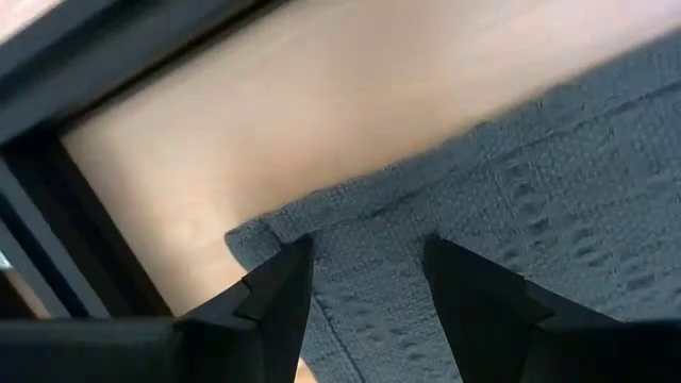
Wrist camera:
[request] In the tool frame, what is the left/right and up/down move toward the cloth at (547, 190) in cm?
[reply] right 5.1 cm, then up 2.2 cm
[request] Find the distance between the cloth and the camera. (in cm)
[reply] 10.2 cm
